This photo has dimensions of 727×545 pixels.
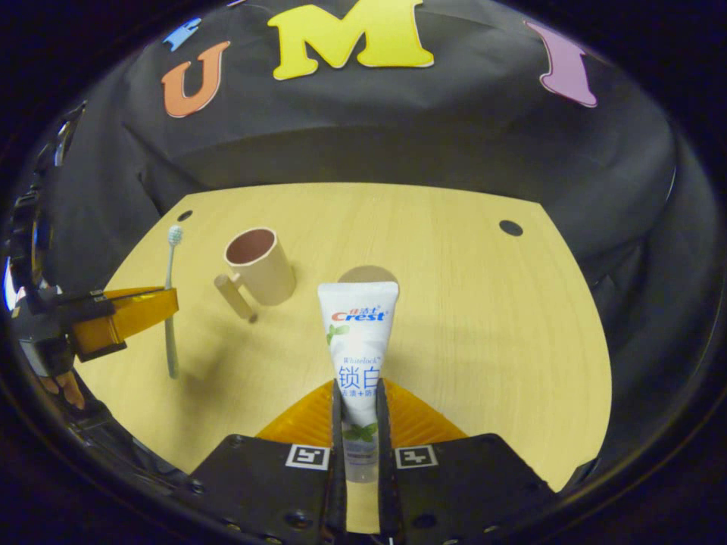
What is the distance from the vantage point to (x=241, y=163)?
57.0cm

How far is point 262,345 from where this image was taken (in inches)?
10.72

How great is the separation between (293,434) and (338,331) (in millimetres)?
68

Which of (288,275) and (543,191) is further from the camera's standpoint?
(543,191)

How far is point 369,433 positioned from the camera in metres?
0.109

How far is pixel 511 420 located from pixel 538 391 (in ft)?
0.185

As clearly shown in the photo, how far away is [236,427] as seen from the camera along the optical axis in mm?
197

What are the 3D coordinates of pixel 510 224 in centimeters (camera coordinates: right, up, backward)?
(29.8, 11.3, -41.7)

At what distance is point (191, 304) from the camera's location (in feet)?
1.049

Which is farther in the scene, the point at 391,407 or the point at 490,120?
the point at 490,120

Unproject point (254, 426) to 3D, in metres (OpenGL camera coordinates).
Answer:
(-0.124, -0.196, -0.199)

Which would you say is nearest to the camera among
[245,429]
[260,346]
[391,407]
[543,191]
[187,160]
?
[391,407]

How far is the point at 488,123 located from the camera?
0.360 m

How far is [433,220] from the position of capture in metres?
0.422

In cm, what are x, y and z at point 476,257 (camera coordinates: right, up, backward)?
(18.0, 2.8, -35.5)

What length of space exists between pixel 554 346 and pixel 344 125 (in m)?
0.620

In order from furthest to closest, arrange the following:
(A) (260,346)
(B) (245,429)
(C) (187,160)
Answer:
1. (C) (187,160)
2. (A) (260,346)
3. (B) (245,429)

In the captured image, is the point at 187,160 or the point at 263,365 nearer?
the point at 263,365

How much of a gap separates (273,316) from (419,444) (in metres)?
0.274

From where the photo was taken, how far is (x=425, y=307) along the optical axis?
0.299 m

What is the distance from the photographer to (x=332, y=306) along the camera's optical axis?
137mm

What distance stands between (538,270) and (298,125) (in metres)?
0.610

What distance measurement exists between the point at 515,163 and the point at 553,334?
1.390 ft
